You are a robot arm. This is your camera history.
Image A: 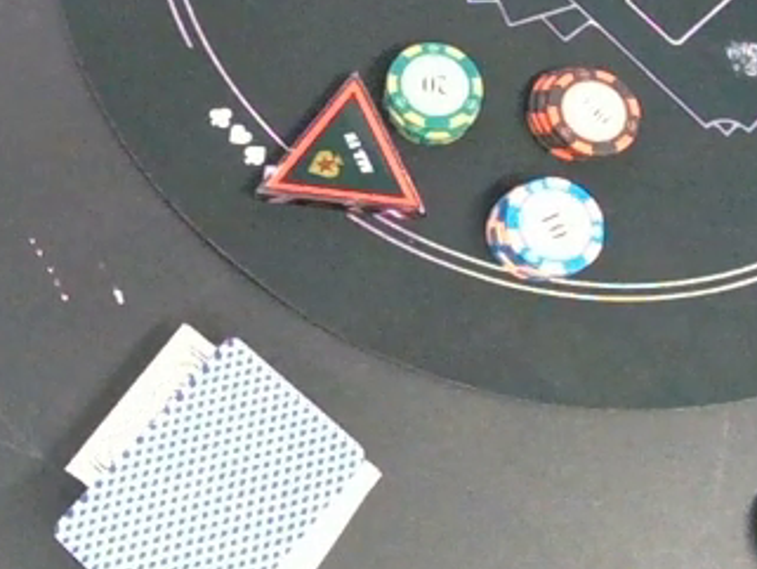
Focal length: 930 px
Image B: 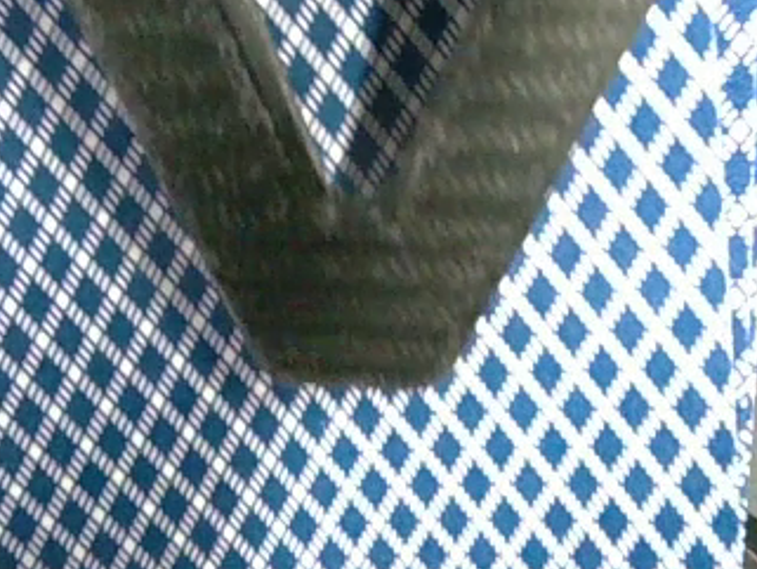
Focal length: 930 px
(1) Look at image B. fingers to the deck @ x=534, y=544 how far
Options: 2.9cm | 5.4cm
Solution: 2.9cm
